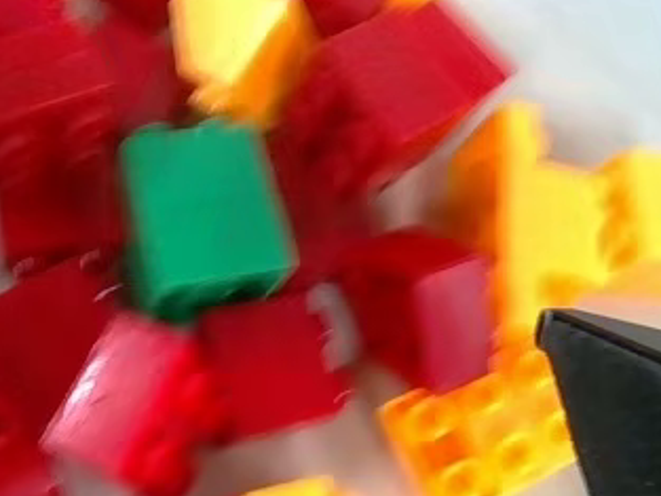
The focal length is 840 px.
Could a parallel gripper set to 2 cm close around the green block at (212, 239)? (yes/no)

no

